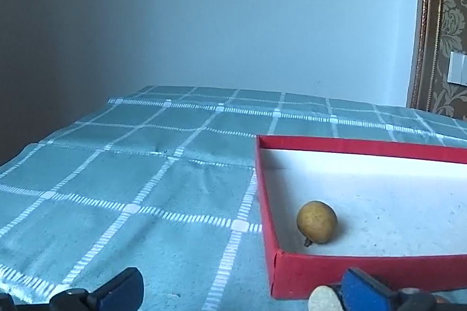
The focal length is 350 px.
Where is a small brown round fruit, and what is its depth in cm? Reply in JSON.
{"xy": [318, 221], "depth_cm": 22.6}
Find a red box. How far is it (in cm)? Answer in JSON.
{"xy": [420, 212], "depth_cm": 27.9}
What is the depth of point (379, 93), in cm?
89.1
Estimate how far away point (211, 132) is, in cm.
43.7
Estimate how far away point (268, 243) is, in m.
0.202
